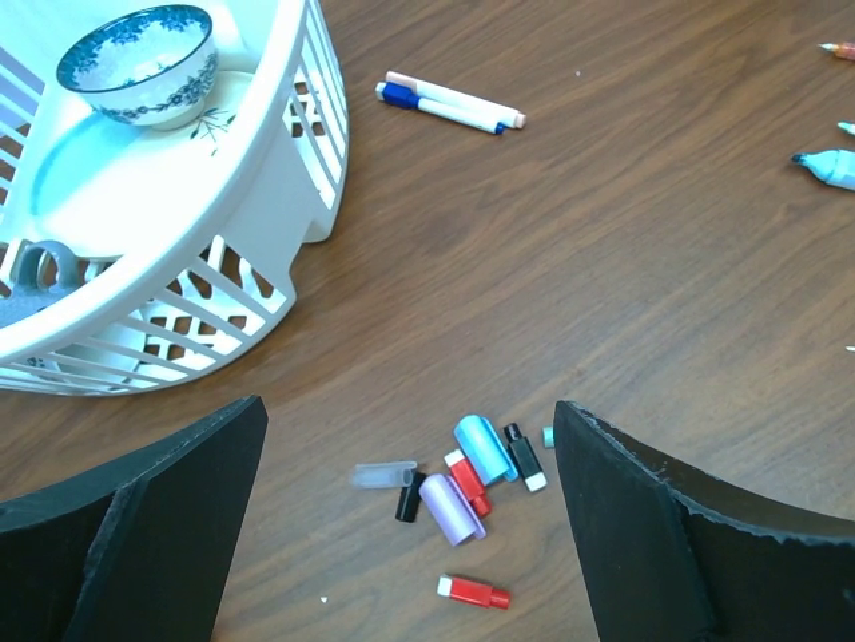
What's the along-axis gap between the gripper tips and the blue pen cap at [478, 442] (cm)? 7.3 cm
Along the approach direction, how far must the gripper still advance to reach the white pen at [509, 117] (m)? 0.296 m
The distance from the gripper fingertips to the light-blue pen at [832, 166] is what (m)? 0.349 m
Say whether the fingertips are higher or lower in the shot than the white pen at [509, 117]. lower
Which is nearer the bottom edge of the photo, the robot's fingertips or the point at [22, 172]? the robot's fingertips
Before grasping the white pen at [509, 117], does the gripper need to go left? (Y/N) N
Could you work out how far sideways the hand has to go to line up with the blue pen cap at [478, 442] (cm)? right: 3.4 cm
